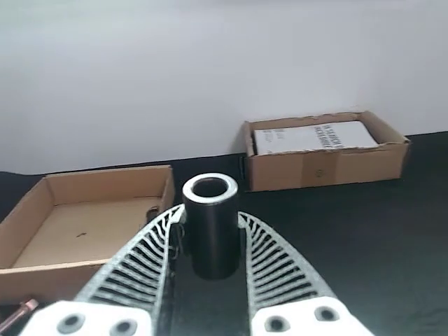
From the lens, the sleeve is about 4.5 inches away.
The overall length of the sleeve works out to 1.7 inches.
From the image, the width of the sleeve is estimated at 0.8 inches.
